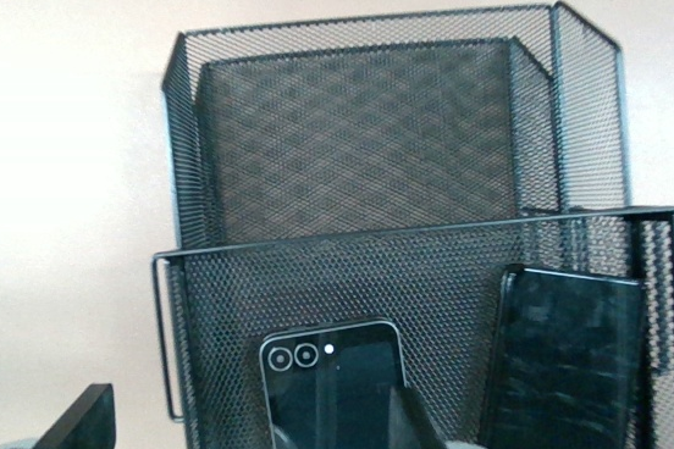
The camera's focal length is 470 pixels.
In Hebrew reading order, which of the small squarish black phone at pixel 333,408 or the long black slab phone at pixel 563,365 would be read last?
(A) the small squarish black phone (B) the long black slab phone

A

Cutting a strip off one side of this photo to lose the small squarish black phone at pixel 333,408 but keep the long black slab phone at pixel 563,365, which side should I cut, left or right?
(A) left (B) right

A

